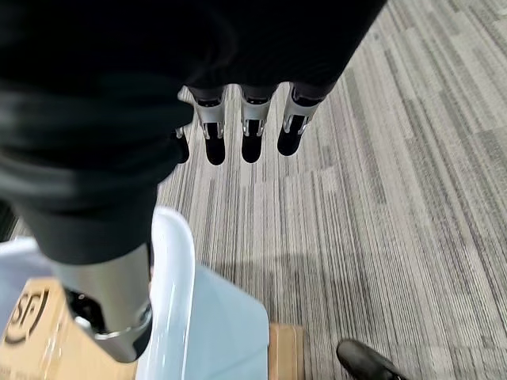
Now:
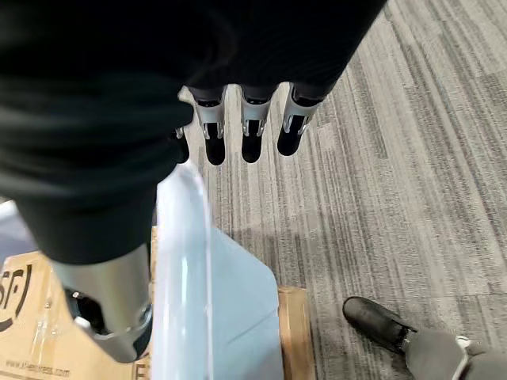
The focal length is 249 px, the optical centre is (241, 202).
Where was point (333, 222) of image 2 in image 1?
[332, 262]
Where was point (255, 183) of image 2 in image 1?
[259, 217]
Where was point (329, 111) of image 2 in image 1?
[332, 156]
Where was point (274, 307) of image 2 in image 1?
[264, 344]
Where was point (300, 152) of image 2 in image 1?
[303, 191]
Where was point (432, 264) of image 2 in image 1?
[427, 312]
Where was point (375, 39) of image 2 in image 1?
[379, 93]
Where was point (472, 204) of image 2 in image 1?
[468, 255]
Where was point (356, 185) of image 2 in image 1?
[355, 227]
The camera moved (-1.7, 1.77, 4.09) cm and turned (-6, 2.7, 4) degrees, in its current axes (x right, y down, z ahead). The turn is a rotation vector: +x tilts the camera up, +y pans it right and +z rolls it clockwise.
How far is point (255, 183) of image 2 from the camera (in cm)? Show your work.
Same point in image 1: (259, 217)
Lens distortion: small
Corrected for the turn = (259, 217) rotated by (6, -2.7, -4) degrees = (247, 190)
Parallax in x = 247 - 255 = -8 px, too small to triangulate
Estimated depth ≈ 66.0 cm
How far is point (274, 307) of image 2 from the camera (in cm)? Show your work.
Same point in image 1: (264, 344)
Lens distortion: small
Corrected for the turn = (264, 344) rotated by (6, -2.7, -4) degrees = (260, 309)
Parallax in x = 260 - 274 = -14 px
Pixels from centre = 260 - 241 = 19 px
Depth = (focal length * move right - pixels from centre * move ahead) / parallax = (249 * (-1.7) - 19 * 4.09) / (-14) = (-423.3 - 77.71) / (-14) = -501.01 / (-14) = 35.8 cm
